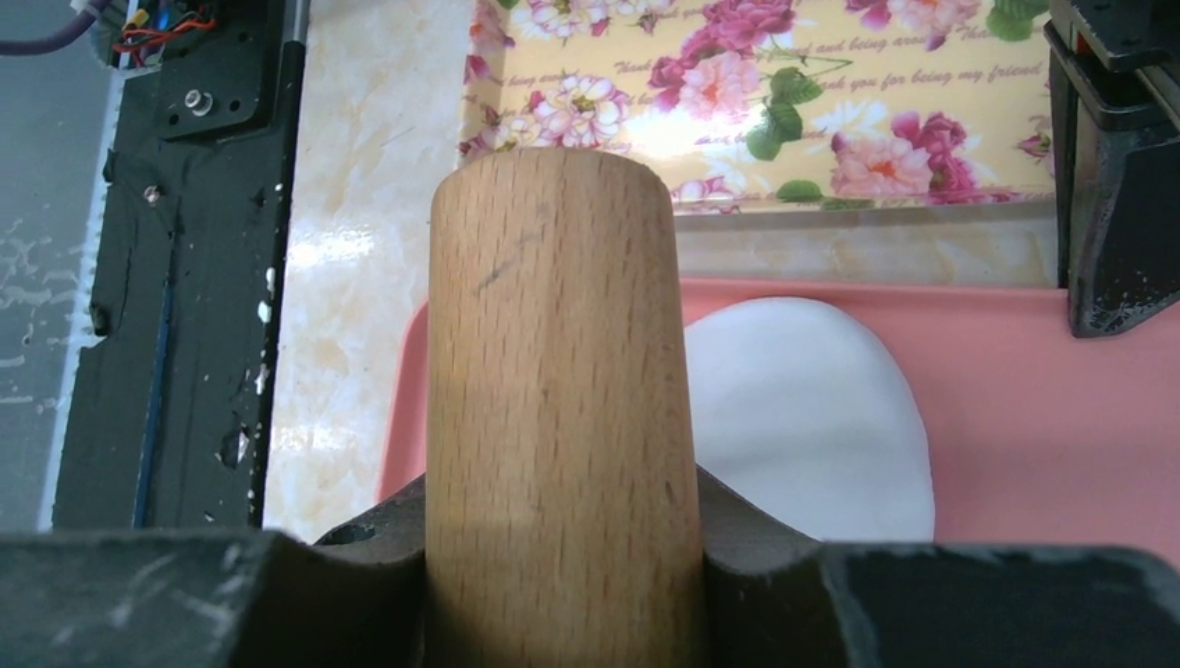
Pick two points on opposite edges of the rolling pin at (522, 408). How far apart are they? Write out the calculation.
Physical size ≈ 3.1 cm
Edges: (429, 408), (688, 408)
Size in the image = 688 − 429 = 259 px
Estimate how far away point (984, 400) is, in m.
0.19
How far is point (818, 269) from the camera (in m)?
0.21
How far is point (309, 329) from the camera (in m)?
0.28
